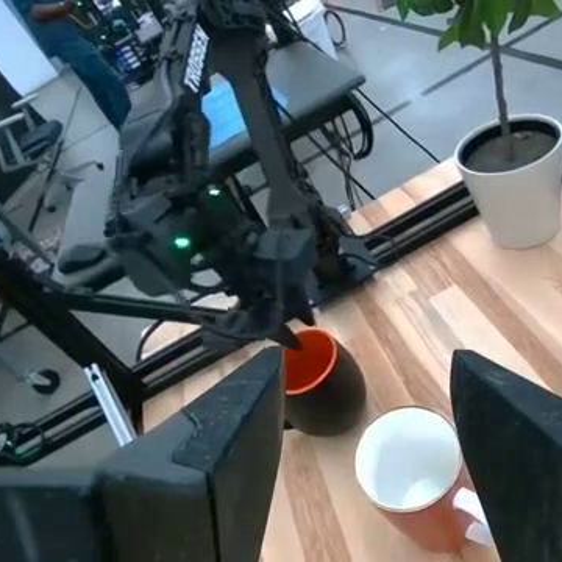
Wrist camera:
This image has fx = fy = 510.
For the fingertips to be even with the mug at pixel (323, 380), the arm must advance 36.8 cm.
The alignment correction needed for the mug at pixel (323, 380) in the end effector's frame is 0.9 cm to the left and 22.6 cm down.
